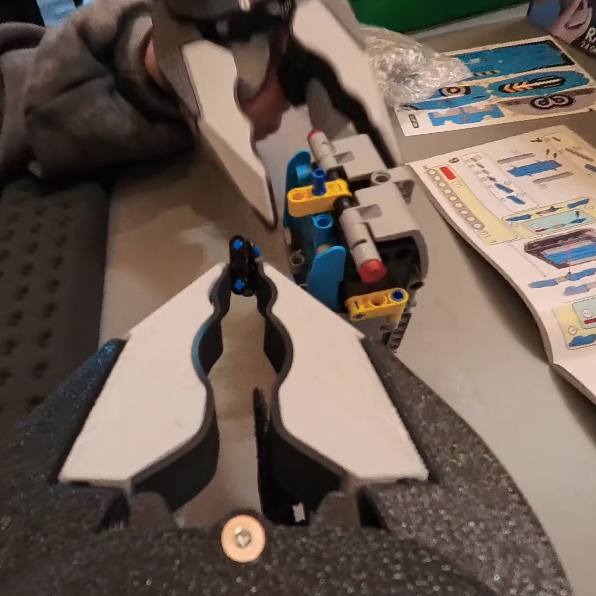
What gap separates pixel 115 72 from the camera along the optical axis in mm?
262

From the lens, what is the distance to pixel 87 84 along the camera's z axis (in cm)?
25.8

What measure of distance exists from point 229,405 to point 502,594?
17.2 cm

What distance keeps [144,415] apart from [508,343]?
216 mm

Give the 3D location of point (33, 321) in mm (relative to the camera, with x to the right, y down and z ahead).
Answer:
(-176, 16, 218)

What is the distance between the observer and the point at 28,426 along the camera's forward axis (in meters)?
0.064

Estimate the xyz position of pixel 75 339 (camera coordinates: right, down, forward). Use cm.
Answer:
(-14.5, 2.7, 21.6)

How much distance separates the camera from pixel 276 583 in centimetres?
4.6

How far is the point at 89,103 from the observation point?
0.860 ft

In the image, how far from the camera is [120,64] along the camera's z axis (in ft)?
0.846

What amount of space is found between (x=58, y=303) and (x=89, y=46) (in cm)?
18.8

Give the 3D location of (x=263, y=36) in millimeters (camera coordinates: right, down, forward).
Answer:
(-22, -148, 211)

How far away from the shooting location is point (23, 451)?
0.060 m

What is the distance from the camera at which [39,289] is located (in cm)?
23.2

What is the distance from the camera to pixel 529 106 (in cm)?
35.2

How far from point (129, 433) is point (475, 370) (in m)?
0.200

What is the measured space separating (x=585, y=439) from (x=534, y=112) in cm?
27.5
